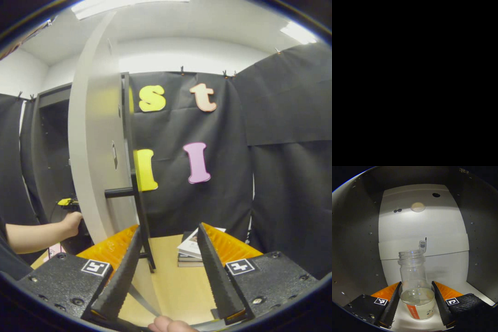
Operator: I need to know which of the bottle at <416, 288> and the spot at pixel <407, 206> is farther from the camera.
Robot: The spot at pixel <407, 206>
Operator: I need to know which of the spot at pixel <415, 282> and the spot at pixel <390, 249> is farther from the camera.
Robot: The spot at pixel <390, 249>
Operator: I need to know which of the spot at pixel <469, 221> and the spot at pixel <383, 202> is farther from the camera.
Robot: The spot at pixel <383, 202>
